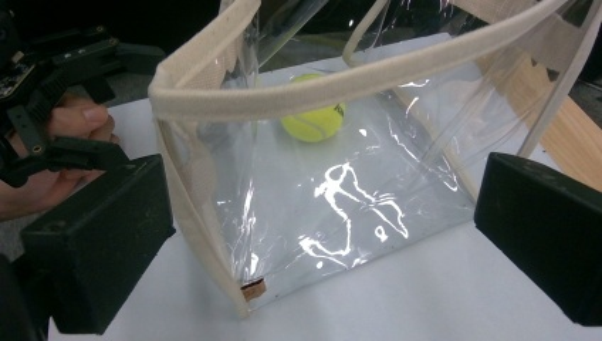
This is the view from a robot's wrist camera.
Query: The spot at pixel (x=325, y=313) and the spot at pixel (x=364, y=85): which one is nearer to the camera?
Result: the spot at pixel (x=364, y=85)
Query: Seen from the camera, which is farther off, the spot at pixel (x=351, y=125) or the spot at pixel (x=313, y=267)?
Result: the spot at pixel (x=351, y=125)
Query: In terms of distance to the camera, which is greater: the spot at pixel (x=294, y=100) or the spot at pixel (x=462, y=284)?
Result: the spot at pixel (x=462, y=284)
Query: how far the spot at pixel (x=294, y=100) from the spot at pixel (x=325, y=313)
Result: 22 cm
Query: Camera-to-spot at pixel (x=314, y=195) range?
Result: 31 cm
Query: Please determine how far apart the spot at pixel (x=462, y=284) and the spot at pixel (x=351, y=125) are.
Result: 19 cm
